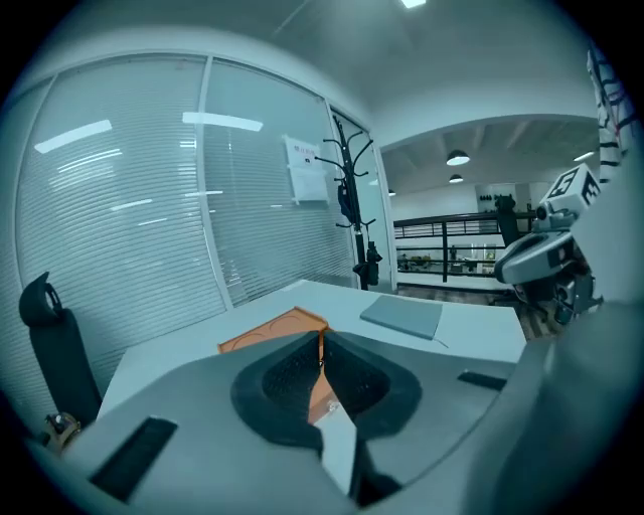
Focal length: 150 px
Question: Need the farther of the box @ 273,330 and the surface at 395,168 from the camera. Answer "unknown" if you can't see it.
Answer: The surface at 395,168.

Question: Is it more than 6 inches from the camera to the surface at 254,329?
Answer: Yes.

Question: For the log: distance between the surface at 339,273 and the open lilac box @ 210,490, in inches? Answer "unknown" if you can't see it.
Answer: unknown

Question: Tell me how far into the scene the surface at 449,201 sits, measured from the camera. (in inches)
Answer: 128.5 inches.

